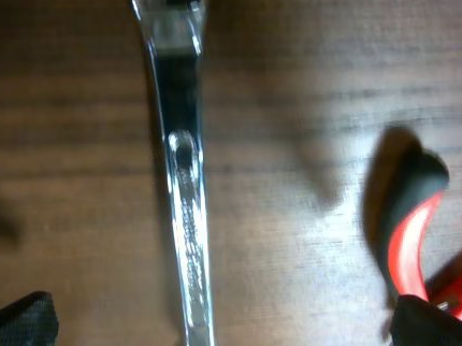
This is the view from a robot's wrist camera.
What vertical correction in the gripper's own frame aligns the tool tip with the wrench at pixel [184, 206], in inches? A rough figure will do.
You'd move 1 in up.

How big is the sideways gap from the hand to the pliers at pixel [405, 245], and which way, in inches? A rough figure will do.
2 in right or so.

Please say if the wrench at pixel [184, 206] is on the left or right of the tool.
Left.

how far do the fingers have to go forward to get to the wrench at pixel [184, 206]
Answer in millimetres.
It's 14 mm.

